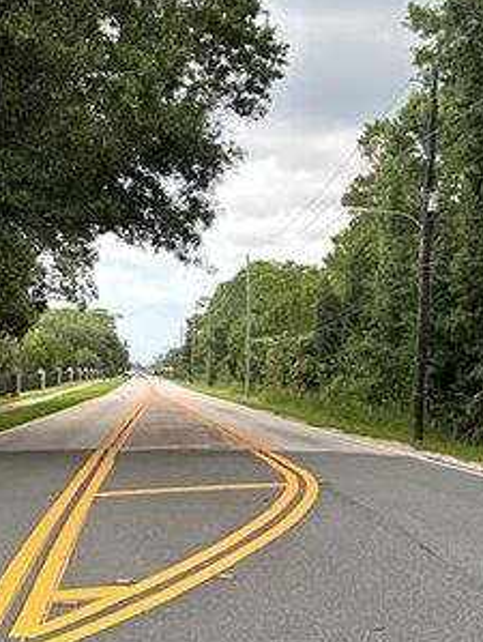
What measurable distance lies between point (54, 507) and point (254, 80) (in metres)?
14.6

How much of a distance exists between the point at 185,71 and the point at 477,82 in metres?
13.9

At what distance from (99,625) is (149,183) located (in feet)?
56.9

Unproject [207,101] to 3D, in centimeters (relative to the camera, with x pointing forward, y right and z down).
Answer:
(2359, -72, -446)

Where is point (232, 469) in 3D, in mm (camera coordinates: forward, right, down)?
(17115, -138, 2199)

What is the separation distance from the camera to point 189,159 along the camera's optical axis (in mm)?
22586

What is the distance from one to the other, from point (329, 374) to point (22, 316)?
20515mm

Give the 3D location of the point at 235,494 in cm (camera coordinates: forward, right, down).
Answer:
(1353, -8, 204)

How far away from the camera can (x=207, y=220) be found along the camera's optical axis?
2461 cm

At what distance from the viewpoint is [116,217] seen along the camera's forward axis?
22.7m

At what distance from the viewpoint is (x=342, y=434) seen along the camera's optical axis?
29837 millimetres

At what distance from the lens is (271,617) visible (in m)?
6.86

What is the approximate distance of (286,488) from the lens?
14273 mm

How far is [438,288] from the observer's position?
120 ft

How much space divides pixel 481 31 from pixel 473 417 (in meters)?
11.1

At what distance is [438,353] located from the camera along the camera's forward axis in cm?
3694

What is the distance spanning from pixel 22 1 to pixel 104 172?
357cm

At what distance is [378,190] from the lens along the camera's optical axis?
56.7 metres
